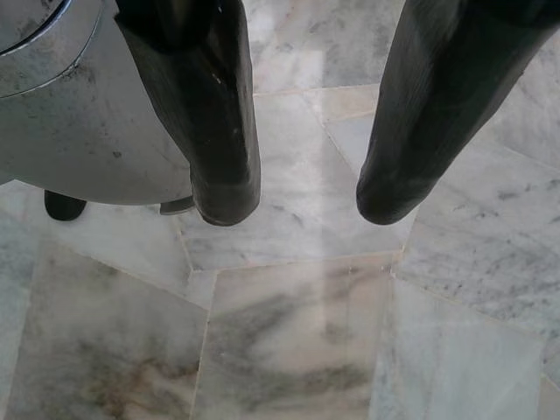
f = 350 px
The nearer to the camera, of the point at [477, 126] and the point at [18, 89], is the point at [477, 126].
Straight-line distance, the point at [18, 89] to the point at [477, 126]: 13.9 cm.
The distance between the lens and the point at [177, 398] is 60.5 cm.
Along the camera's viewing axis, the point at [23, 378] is 59.3 cm out.
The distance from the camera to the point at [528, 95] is 66.2 cm.
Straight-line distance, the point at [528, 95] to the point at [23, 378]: 106.3 cm.
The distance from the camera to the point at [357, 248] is 63.1 cm.
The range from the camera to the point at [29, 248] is 59.9 cm.
